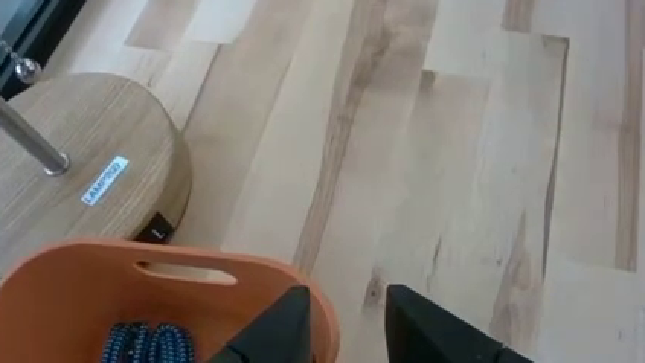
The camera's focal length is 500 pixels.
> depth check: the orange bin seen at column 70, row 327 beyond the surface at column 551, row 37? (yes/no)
No
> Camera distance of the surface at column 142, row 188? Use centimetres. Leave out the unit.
26.7
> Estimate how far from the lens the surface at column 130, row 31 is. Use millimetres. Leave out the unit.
375
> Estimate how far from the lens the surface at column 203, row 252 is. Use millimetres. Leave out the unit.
197
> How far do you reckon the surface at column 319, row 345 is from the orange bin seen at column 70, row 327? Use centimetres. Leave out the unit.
13.0
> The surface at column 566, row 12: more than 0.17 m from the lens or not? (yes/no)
Yes
